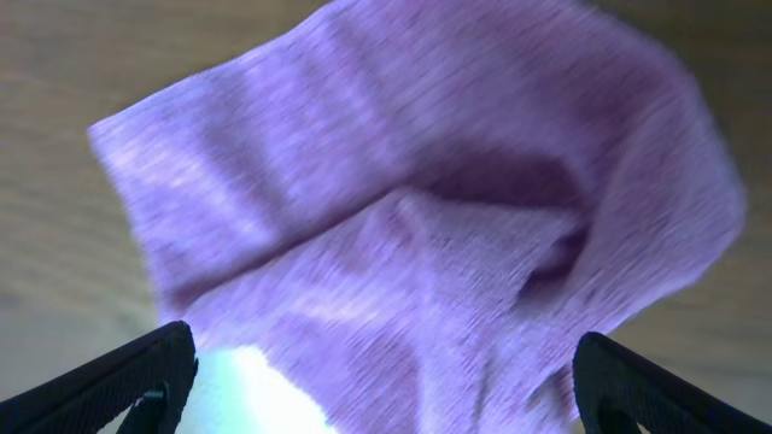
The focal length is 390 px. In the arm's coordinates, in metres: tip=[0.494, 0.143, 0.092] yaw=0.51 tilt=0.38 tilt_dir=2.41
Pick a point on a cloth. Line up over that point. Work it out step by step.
Cloth: at (432, 186)
Where the gripper would land: (409, 273)
Offset right in the image ≈ 0.010 m
Offset up in the image ≈ 0.043 m
Image right, in the arm's axes = (cos(yaw), sin(yaw)) = (cos(0.51), sin(0.51)) = (0.873, 0.488)
Image up, in the arm's axes = (-sin(yaw), cos(yaw)) = (-0.488, 0.873)
Move = offset right × image right + offset up × image up = 0.010 × (0.873, 0.488) + 0.043 × (-0.488, 0.873) = (-0.012, 0.042) m
Target = tip + move = (0.494, 0.143) + (-0.012, 0.042) = (0.482, 0.185) m
Length of the move = √((-0.012)² + 0.042²) = 0.044 m
Lined up before moving (within 0.02 m)? 0.044 ≥ 0.02, so no
